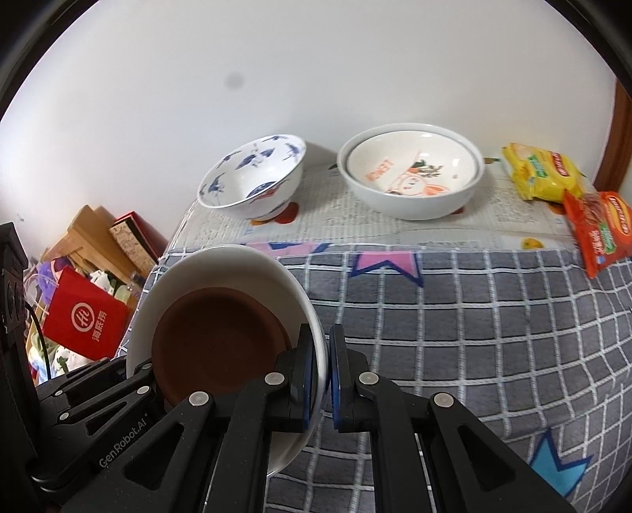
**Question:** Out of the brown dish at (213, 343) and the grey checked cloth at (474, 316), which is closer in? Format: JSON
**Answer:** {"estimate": "brown dish"}

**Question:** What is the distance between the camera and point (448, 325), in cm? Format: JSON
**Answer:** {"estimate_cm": 21.1}

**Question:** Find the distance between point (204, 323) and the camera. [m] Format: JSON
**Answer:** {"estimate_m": 0.114}

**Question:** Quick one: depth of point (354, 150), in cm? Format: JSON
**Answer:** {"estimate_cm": 32.1}

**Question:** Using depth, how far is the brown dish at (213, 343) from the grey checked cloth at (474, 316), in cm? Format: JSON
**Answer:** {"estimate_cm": 22.9}

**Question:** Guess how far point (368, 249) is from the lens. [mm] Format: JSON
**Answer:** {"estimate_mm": 272}

